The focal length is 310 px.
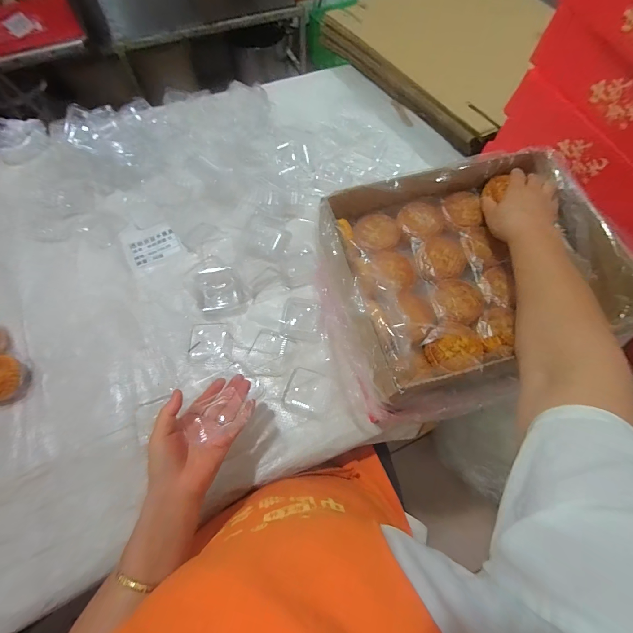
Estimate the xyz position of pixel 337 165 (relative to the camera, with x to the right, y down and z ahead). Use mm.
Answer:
(50, -351, 731)

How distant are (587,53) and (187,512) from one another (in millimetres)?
804

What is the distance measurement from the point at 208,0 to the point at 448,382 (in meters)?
1.859

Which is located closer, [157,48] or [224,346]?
[224,346]

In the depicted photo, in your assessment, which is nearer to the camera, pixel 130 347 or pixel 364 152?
pixel 130 347

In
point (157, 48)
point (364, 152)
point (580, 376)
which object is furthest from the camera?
point (157, 48)

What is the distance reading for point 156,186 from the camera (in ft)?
2.281

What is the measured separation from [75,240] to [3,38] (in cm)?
81.5

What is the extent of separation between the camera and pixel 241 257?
24.90 inches

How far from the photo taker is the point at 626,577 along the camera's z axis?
15.6cm

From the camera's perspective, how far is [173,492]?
1.114ft

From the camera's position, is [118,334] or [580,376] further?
[118,334]

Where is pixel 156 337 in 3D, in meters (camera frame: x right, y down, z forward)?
(-0.289, 0.039, 0.569)

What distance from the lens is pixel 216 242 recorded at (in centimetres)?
65.2

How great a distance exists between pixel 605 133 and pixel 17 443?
101.5cm

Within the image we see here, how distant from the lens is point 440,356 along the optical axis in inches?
16.58

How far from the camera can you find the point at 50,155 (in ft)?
2.386

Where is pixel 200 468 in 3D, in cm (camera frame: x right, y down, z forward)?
(-13.1, 17.2, 35.8)

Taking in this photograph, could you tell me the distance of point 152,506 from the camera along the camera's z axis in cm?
33.3

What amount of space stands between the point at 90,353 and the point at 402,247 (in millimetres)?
571

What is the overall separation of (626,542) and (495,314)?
0.317 metres

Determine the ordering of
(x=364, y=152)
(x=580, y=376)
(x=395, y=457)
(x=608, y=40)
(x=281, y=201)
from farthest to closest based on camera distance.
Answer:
(x=395, y=457) > (x=364, y=152) > (x=281, y=201) > (x=608, y=40) > (x=580, y=376)

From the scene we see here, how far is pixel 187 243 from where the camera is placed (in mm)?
660
